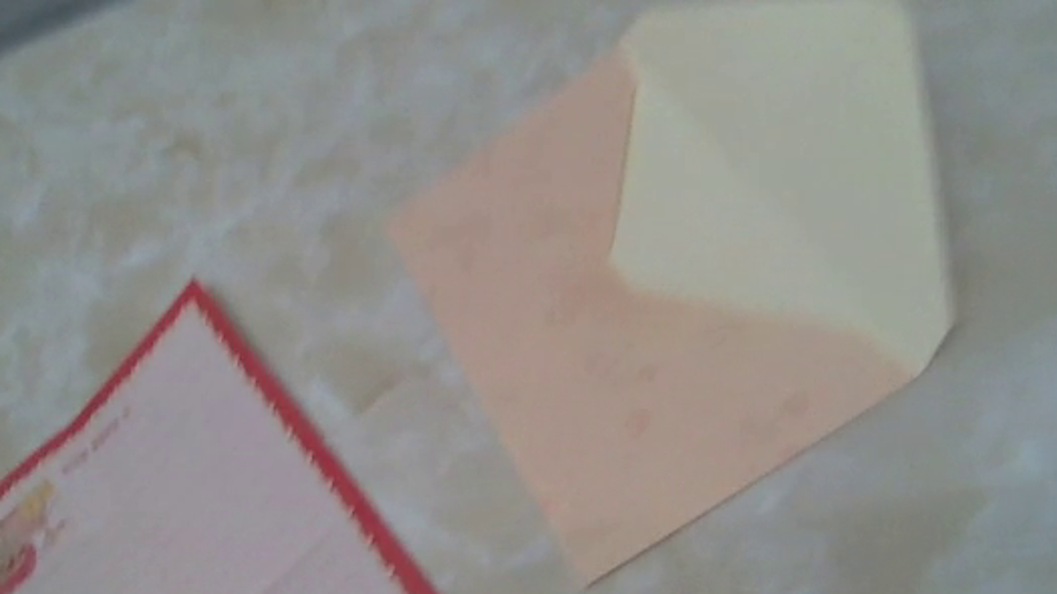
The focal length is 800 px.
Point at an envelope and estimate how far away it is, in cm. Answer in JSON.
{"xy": [685, 270], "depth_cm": 25.4}
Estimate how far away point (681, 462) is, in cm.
23.5
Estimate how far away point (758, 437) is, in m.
0.229
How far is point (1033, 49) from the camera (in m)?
0.235
